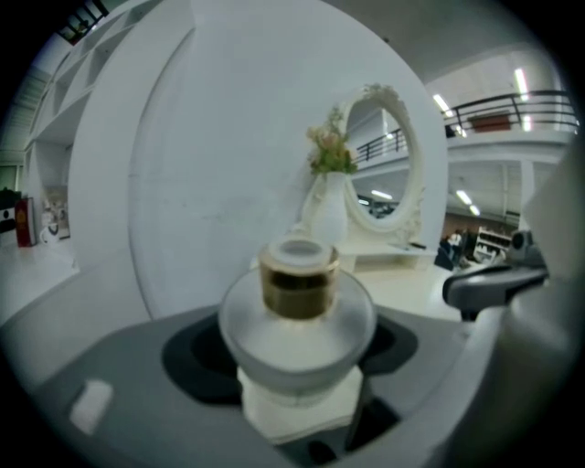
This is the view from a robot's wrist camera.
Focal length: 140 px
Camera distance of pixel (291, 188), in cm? Around 45.7 cm
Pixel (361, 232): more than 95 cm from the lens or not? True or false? False
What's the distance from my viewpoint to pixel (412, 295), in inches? Around 12.0 in
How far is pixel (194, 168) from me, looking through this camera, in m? Around 0.367 m
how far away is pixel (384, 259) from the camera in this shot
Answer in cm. Around 55.1 cm
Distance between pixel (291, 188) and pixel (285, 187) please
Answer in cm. Around 1.9 cm
